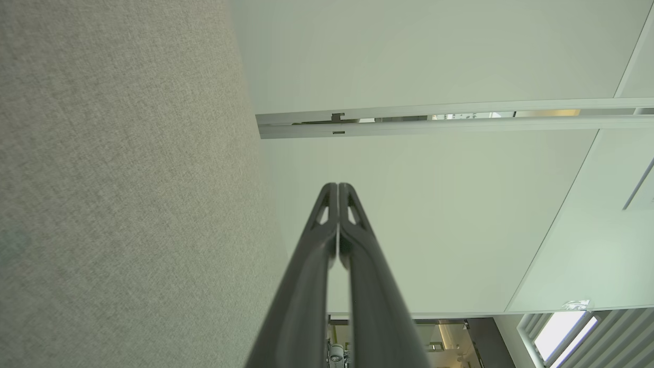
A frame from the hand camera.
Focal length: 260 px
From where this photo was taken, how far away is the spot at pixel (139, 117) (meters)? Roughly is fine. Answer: about 0.17m
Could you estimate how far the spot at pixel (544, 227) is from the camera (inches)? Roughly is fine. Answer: about 35in
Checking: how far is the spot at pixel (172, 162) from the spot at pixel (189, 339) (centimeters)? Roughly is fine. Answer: about 15cm
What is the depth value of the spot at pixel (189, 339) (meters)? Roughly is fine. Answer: about 0.22m
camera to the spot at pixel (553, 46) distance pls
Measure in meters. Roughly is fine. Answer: about 0.59m
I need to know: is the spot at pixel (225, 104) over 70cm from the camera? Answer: no
